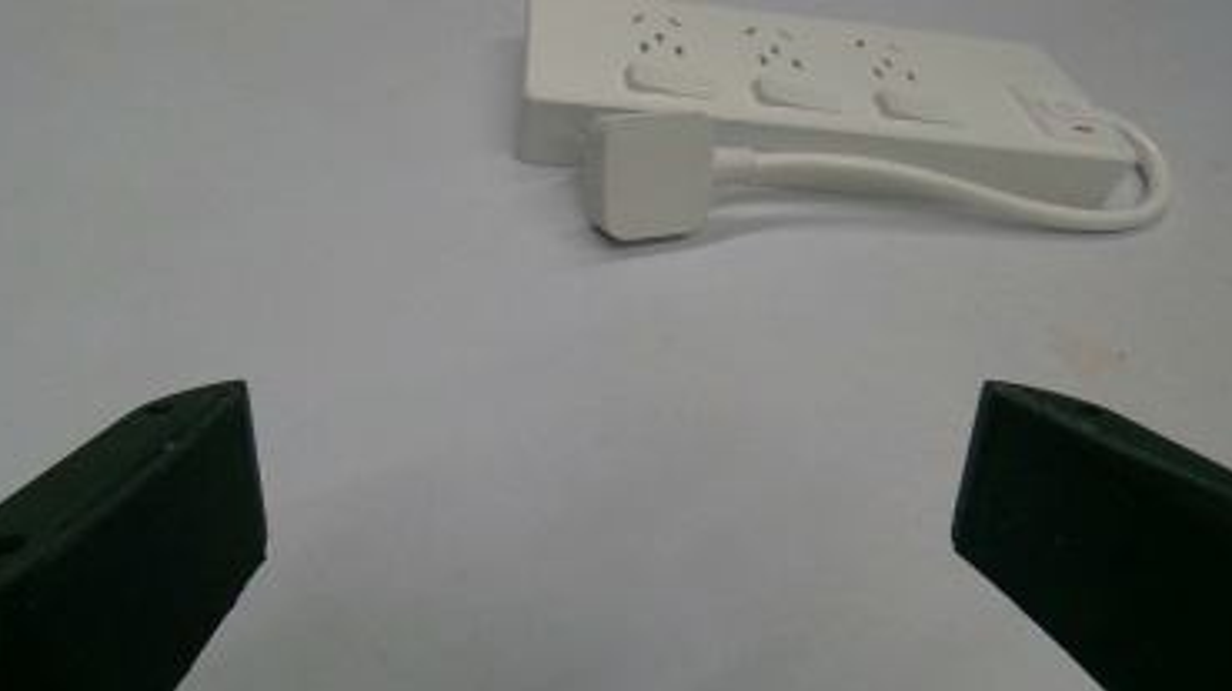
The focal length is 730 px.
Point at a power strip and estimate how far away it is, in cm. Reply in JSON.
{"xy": [959, 108], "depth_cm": 25.3}
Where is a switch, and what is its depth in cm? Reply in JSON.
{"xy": [652, 78], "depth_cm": 24.1}
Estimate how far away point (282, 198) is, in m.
0.220
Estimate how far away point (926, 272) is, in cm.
22.9
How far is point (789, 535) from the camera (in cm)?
16.4
